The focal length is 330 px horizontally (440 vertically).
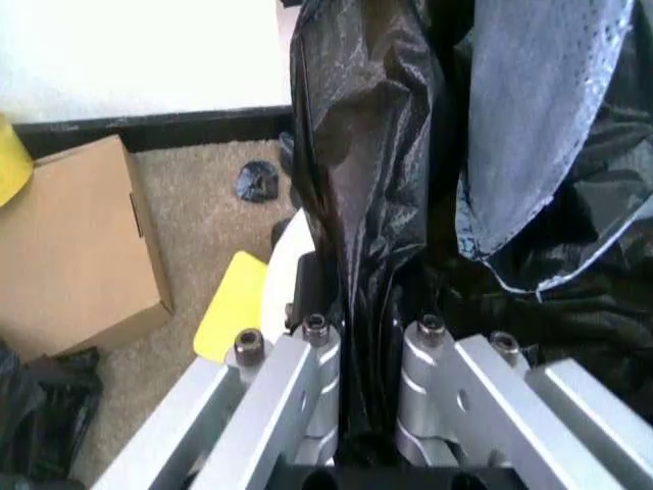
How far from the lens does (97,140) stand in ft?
1.424

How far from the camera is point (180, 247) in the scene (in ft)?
1.471

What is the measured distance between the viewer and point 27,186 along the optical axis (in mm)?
382

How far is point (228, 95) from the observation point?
438 millimetres

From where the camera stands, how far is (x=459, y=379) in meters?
0.078

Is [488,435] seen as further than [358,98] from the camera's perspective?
No

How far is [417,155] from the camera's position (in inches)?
4.17

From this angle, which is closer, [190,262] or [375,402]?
[375,402]

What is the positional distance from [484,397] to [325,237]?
0.063 metres

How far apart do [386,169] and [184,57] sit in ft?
1.174

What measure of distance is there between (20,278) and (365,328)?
422mm

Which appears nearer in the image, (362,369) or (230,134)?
(362,369)

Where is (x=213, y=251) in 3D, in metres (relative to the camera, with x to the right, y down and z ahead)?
(-0.151, 0.004, 0.454)

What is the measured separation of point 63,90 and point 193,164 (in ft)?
0.520

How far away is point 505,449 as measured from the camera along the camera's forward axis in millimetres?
65

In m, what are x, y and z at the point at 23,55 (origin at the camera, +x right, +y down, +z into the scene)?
(-0.307, -0.148, 0.336)

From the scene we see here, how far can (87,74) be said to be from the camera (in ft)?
1.209
